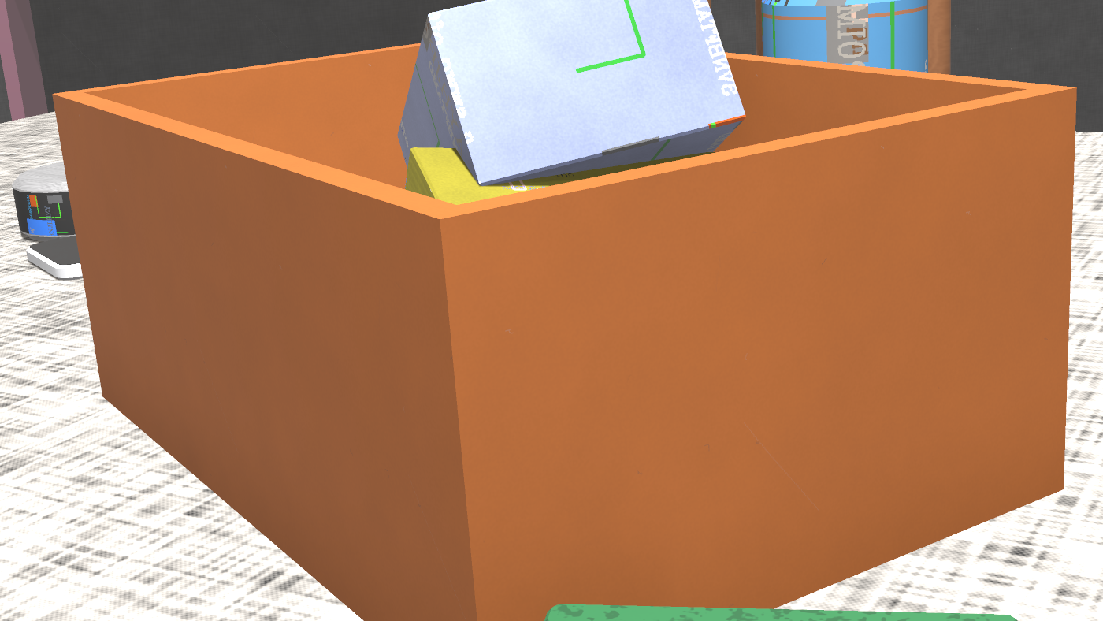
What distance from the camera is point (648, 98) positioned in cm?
42.9

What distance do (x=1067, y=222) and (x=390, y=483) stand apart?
205 mm

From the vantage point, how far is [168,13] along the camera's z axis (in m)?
2.764

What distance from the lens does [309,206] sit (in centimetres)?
36.4

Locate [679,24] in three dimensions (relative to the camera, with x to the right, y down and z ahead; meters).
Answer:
(0.038, -0.084, 0.436)

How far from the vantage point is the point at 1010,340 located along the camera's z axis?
1.358 feet

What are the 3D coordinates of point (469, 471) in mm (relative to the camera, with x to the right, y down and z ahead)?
(-18, 35, 323)

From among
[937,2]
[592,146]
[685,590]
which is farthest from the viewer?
[937,2]

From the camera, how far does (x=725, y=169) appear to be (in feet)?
1.132

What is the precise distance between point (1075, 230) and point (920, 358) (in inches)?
14.50

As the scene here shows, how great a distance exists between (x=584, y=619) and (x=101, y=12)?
2638mm

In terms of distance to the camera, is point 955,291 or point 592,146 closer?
point 955,291

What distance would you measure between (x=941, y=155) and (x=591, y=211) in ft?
0.361

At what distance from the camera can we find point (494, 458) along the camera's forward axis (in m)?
0.326

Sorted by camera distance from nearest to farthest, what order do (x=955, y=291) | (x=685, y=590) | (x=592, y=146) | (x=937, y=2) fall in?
(x=685, y=590), (x=955, y=291), (x=592, y=146), (x=937, y=2)

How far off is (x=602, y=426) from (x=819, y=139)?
0.292ft

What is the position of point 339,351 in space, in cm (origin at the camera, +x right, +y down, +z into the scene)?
(-5.3, 1.0, 36.8)

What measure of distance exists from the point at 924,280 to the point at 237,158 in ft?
0.610

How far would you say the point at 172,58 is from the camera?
2.787 m

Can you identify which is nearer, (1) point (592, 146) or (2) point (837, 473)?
(2) point (837, 473)

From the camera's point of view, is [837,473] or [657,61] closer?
[837,473]

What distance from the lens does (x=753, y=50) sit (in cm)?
300.1

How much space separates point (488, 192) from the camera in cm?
41.3
